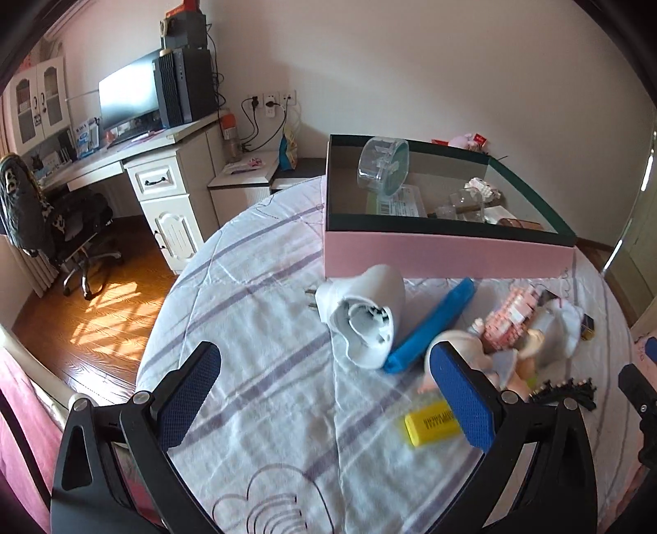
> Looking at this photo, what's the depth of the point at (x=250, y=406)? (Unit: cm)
Depth: 13 cm.
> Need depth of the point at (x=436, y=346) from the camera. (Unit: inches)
Depth: 4 in.
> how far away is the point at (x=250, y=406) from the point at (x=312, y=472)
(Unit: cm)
About 5 cm.
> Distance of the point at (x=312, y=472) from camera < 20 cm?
yes
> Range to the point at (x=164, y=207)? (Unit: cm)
Roughly 89 cm from the viewpoint.
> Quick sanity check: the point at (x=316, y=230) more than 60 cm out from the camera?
no
